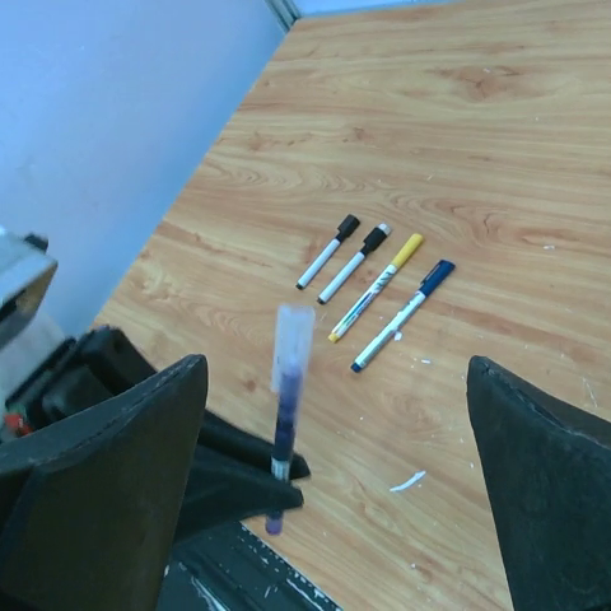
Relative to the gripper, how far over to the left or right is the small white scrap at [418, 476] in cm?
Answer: Right 7.1 centimeters.
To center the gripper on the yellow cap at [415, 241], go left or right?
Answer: Right.
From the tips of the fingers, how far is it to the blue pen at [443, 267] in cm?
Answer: 34.9 centimeters.
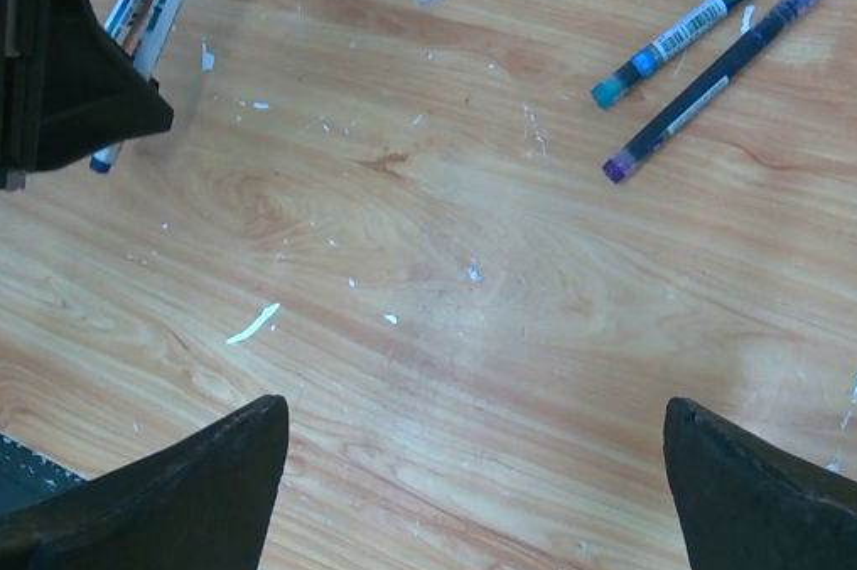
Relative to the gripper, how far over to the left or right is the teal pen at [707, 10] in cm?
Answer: Right 9.6 centimeters.
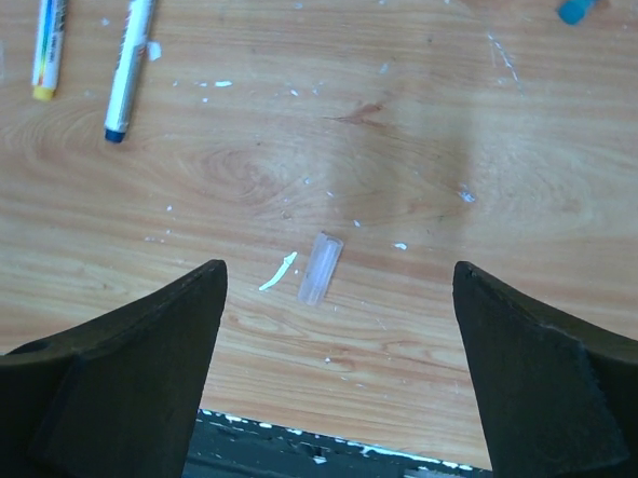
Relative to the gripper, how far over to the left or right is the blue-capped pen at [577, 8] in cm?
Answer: Right 10.5 centimeters.
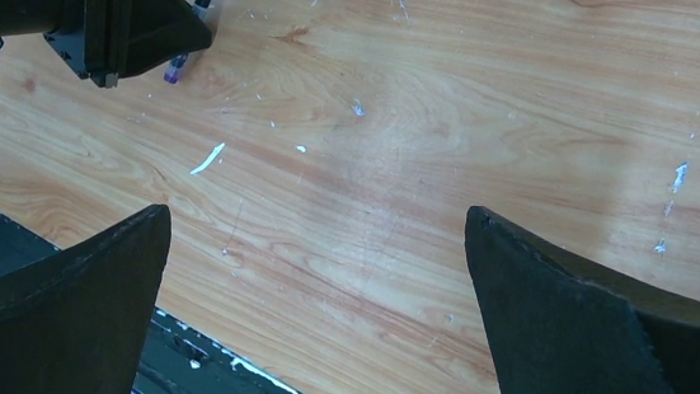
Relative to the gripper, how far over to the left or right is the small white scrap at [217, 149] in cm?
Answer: Left 6.2 centimeters.
